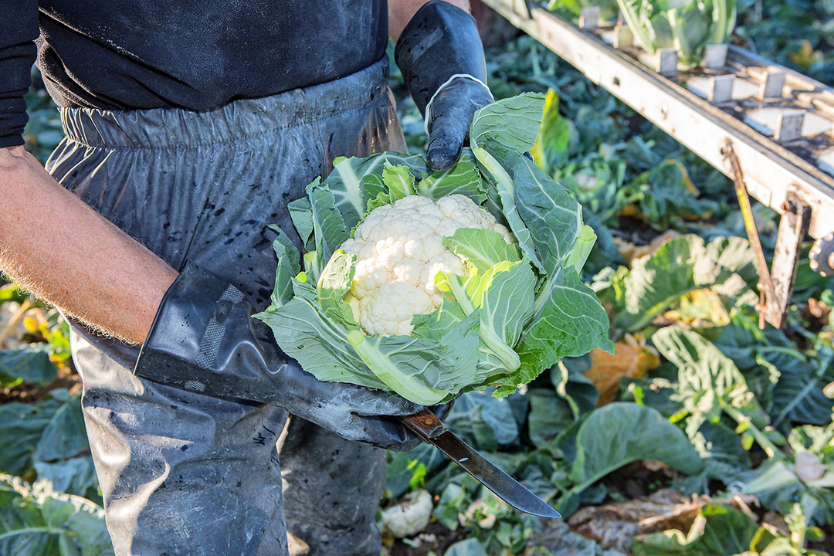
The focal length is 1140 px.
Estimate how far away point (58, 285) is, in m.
1.084
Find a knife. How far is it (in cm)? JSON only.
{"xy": [476, 464], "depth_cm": 107.5}
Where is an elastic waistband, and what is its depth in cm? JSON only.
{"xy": [225, 116], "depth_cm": 116.5}
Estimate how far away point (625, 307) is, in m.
2.112
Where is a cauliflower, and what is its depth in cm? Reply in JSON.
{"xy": [408, 258], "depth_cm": 112.0}
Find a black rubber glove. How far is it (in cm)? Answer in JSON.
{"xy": [257, 364], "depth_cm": 109.1}
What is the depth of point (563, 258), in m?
1.128
